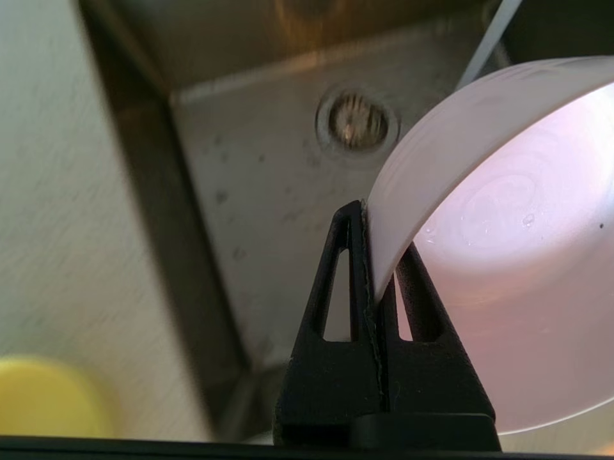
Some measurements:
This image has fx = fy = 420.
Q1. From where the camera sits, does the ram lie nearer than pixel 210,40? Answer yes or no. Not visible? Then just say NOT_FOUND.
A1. NOT_FOUND

Q2. How far does pixel 39,134 sit from pixel 126,402?
A2. roughly 22.2 cm

Q3. Which is nearer in depth, pixel 323,179 or pixel 222,356?
A3. Pixel 222,356 is in front.

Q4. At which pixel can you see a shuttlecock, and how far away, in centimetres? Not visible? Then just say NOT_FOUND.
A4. NOT_FOUND

